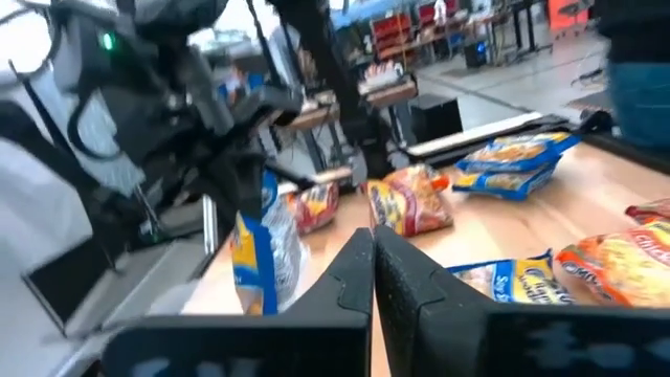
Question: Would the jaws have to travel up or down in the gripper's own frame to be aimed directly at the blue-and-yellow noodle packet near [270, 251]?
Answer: down

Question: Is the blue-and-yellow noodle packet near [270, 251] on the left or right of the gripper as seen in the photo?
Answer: left

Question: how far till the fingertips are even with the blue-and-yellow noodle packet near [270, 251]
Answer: 5.4 in

